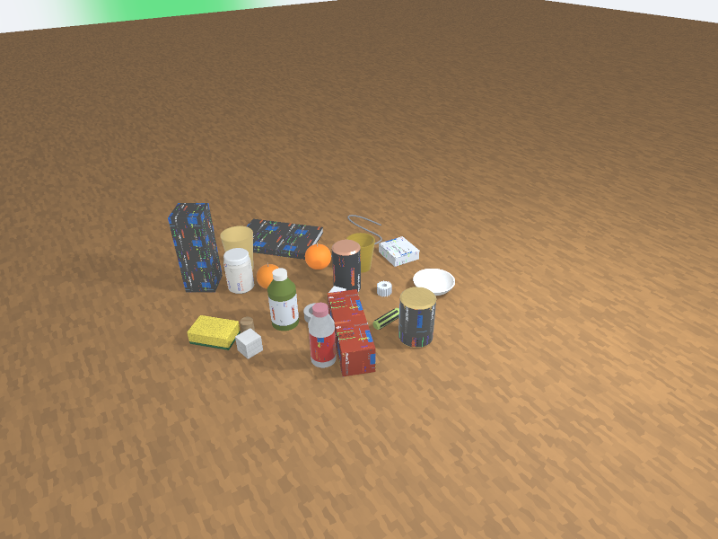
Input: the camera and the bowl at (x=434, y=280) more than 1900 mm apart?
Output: No
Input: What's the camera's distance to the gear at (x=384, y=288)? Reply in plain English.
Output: About 1231 mm from the camera.
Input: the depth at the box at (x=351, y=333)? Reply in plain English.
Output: Close to 1036 mm.
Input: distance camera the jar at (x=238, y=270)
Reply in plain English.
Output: 1213 mm, roughly.
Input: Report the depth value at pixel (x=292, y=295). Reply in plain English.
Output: 1103 mm or so.
